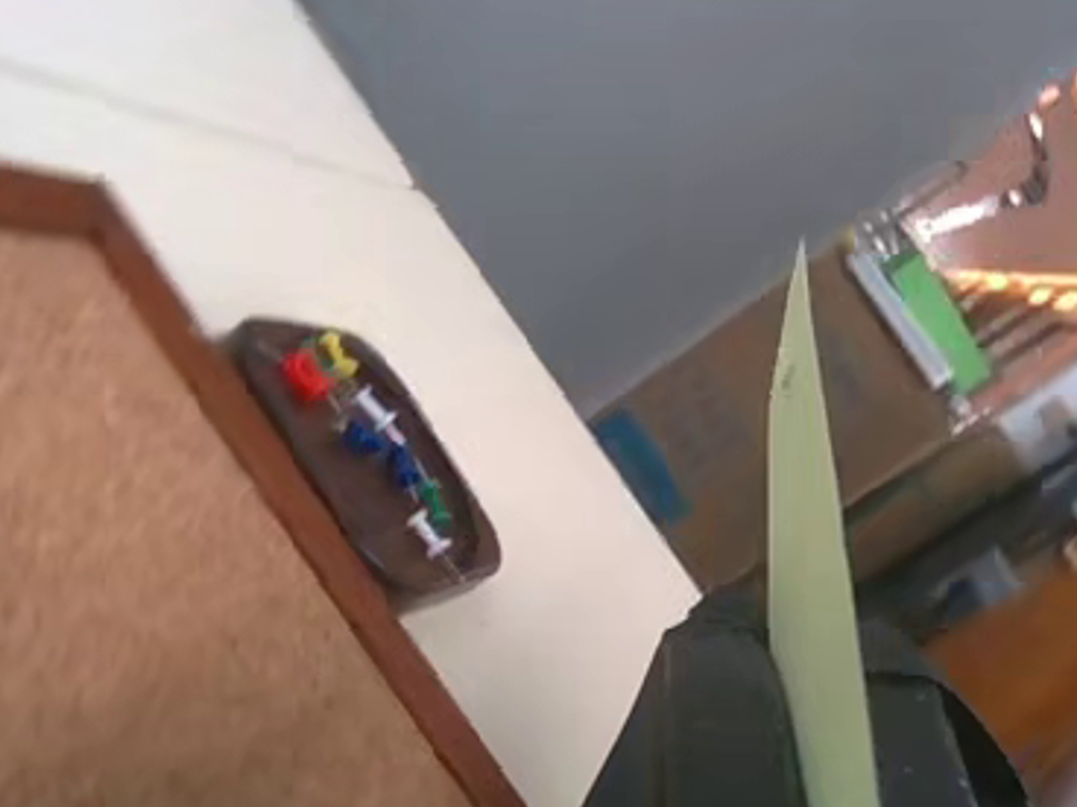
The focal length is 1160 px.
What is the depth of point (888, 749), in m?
0.070
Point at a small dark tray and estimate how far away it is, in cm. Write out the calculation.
Position in the image: (361, 463)
Endpoints: (279, 317), (462, 592)
Size in pixels = sqrt((462 - 279)**2 + (592 - 317)**2) = 330 px
Real size ~ 9.5 cm
Depth = focal length * real size / size in pixels = 1160 * 9.5 / 330 = 33.4 cm
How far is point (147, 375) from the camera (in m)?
0.263
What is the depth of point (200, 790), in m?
0.200
